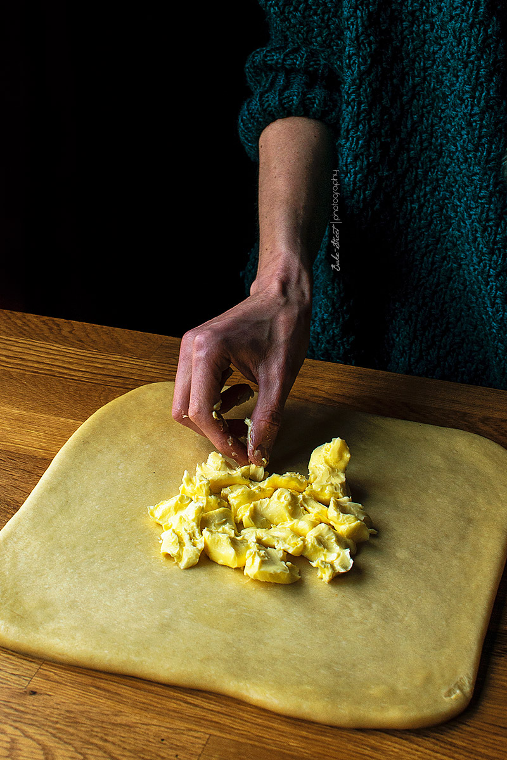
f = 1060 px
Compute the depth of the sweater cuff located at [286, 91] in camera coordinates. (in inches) 41.2 inches.
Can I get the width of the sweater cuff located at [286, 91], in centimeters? 10.9 centimeters.
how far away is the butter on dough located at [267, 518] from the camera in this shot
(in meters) 0.839 meters.
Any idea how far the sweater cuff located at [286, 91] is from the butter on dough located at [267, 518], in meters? 0.446 meters.
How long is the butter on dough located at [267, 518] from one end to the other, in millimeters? 168 millimeters.
